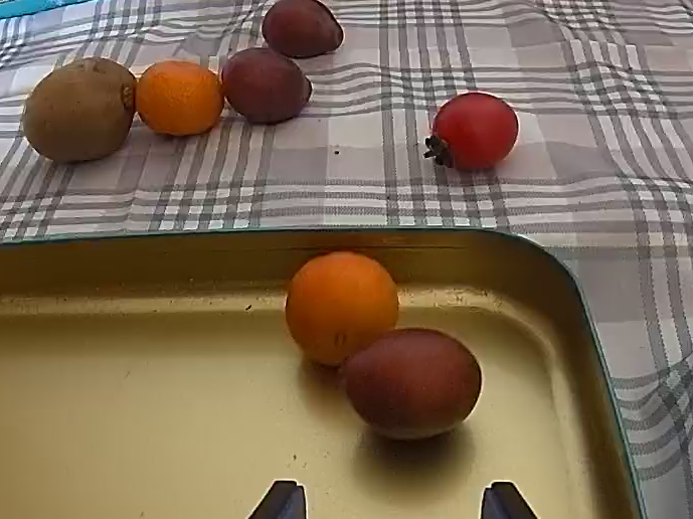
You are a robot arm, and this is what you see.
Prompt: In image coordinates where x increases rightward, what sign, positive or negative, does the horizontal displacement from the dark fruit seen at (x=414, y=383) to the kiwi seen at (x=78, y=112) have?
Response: Negative.

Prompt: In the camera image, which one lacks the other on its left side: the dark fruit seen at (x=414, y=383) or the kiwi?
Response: The kiwi.

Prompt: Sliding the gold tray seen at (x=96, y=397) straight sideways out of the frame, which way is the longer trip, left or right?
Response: Right.

